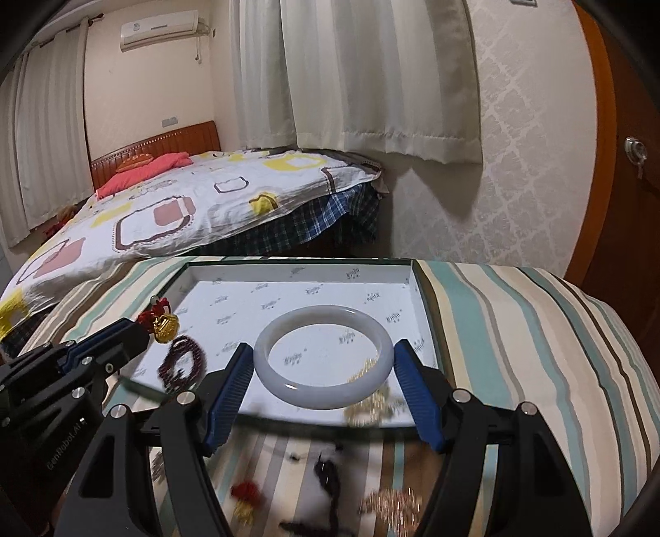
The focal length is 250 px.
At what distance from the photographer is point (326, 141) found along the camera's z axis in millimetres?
889

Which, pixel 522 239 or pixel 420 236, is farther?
pixel 420 236

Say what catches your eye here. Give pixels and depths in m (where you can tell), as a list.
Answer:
- striped cover (536, 330): 0.223 m
- wooden headboard (164, 144): 1.823 m
- air conditioner (159, 29)
- pale patterned wall (532, 165)

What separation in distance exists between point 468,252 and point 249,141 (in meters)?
1.329

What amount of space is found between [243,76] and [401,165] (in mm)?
1134

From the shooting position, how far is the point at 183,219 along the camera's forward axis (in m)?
0.606

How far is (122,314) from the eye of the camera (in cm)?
30.1

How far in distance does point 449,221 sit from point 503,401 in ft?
2.245

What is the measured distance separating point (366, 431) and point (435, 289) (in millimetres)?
213

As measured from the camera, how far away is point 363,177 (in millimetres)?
815

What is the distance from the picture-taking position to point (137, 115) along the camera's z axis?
1535 millimetres

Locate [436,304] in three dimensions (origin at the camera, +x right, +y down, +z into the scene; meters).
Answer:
(0.138, 0.026, 0.283)

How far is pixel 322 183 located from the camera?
754 mm

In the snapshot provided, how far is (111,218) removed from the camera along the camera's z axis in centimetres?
61.6

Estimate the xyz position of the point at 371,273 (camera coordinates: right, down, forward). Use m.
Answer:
(0.062, -0.012, 0.316)

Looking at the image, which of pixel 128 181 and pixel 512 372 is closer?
pixel 512 372

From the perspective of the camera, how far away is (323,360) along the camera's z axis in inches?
9.19

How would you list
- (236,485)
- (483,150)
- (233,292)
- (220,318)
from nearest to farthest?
1. (236,485)
2. (220,318)
3. (233,292)
4. (483,150)
